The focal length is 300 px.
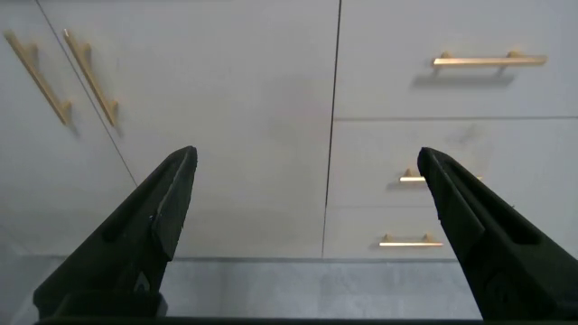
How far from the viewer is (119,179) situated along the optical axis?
1.953 feet

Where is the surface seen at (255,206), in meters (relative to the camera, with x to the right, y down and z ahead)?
(-0.071, 0.094, 0.629)

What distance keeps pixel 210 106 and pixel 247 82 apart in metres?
0.075

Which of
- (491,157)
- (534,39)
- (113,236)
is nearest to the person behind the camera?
(113,236)

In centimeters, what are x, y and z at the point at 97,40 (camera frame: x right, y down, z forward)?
(-26.5, -16.9, 40.4)

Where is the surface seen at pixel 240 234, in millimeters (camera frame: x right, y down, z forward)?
(-114, 172, 702)

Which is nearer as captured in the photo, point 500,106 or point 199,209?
point 500,106

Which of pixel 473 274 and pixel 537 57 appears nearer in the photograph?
pixel 473 274

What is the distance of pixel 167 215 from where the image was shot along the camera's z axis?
99 mm

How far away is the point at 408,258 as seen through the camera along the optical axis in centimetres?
82.0

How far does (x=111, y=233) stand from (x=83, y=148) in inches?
22.26

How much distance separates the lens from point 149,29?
1.280 feet

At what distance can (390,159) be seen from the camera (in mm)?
533

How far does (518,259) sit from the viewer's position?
73 millimetres

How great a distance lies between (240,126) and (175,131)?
115 millimetres

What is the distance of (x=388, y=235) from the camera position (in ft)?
2.247

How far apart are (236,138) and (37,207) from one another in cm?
53.8

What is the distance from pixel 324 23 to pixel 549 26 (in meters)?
0.294

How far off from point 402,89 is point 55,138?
60.4cm

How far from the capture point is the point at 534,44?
398mm

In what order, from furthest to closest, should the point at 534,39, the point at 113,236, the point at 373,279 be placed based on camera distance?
the point at 373,279 → the point at 534,39 → the point at 113,236

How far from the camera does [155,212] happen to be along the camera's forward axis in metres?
0.094
